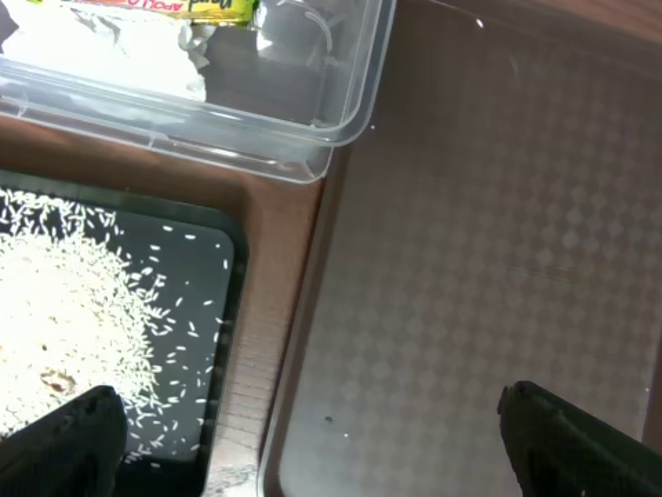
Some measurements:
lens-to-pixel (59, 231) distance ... 286 mm
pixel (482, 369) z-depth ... 334 mm
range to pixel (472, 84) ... 340 mm
